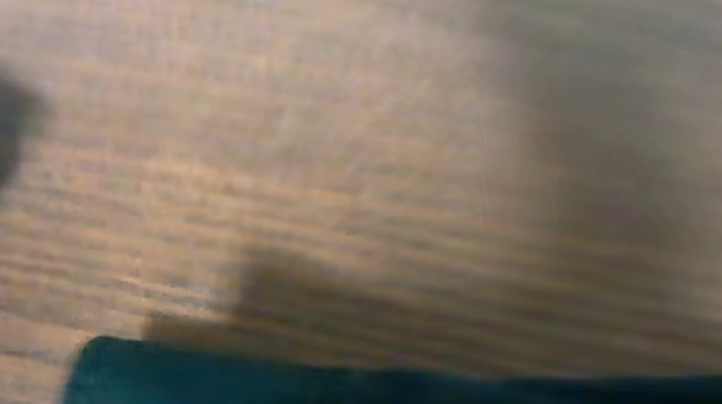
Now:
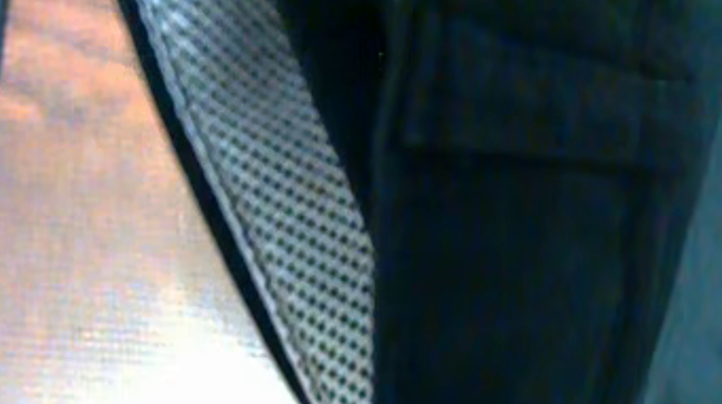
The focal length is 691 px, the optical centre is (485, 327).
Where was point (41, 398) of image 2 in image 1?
out of view
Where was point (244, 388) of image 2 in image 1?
out of view
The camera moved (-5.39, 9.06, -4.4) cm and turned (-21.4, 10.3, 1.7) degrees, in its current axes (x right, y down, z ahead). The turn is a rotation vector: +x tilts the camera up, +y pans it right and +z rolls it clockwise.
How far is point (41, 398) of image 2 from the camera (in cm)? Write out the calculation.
Same point in image 1: out of view, so can't triangulate
Depth ≈ 19.7 cm
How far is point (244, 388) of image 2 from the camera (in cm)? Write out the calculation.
Same point in image 1: out of view, so can't triangulate
Depth ≈ 20.8 cm
